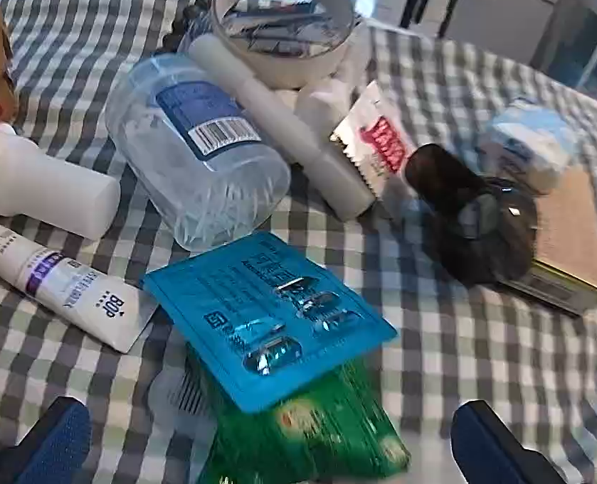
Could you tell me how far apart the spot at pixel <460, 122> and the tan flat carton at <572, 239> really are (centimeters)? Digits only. 12.3
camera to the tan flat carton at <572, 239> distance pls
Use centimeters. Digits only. 20.9
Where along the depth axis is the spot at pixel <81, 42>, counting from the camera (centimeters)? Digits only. 28.9
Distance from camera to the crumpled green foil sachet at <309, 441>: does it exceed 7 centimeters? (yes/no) yes
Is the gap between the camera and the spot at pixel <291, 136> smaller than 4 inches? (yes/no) no
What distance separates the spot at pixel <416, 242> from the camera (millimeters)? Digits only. 220
